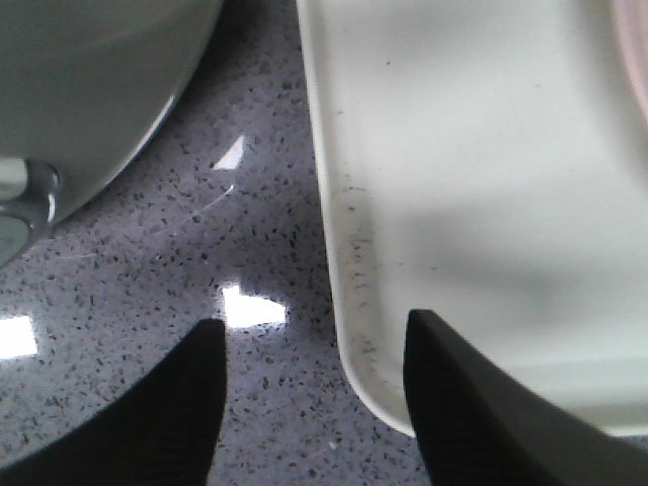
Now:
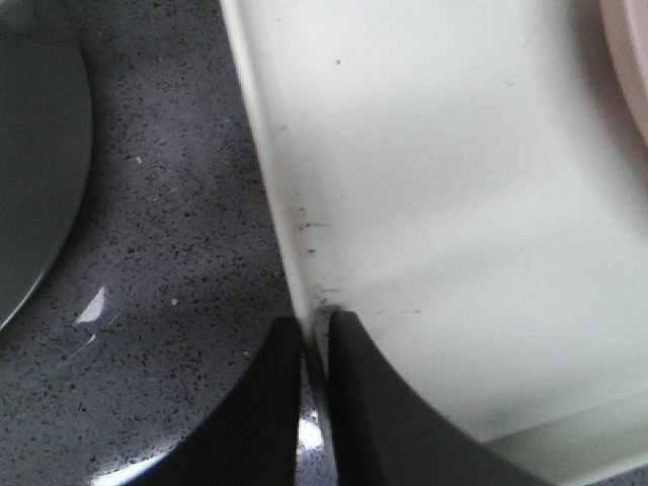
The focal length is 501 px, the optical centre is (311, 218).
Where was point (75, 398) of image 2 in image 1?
[206, 270]
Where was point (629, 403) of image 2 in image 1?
out of view
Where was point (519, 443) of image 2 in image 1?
out of view
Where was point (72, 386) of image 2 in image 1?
[204, 254]
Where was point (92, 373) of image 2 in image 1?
[228, 243]
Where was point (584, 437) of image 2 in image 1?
out of view
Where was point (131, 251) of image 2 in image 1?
[286, 87]
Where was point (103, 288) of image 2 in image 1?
[247, 134]
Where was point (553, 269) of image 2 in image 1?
out of view
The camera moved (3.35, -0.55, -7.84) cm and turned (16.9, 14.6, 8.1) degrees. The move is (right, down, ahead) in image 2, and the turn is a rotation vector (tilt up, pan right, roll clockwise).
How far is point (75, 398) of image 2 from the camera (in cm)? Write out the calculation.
Match in image 1: (206, 270)
Lens distortion: small
Without the rotation = (206, 270) rotated by (-16.9, -14.6, -8.1) degrees = (67, 470)
Disparity in y = 470 - 398 = 72 px
Pixels from centre = 470 - 218 = 252 px
Depth = (focal length * move down - pixels from centre * move ahead) / disparity = (501 * (-0.55) - 252 * (-7.84)) / 72 = (-275.55 - (-1975.68)) / 72 = 1700.13 / 72 = 23.6 cm
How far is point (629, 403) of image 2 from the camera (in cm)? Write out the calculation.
Match in image 1: out of view, so can't triangulate
Depth by eye ≈ 14.2 cm
